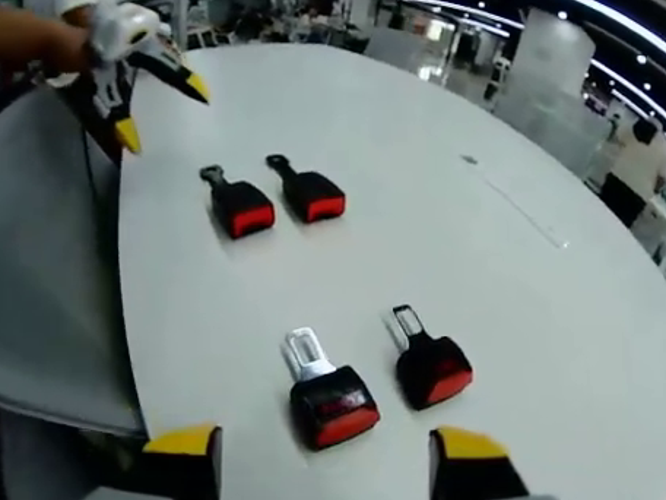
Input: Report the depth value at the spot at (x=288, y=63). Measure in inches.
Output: approx. 40 in
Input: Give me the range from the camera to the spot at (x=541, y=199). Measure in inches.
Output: approx. 21 in
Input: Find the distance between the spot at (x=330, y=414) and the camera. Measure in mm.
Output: approx. 168 mm
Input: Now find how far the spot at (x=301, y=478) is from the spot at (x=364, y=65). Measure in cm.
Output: approx. 148 cm
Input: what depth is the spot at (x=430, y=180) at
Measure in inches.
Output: approx. 18 in
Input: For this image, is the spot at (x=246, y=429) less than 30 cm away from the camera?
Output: yes
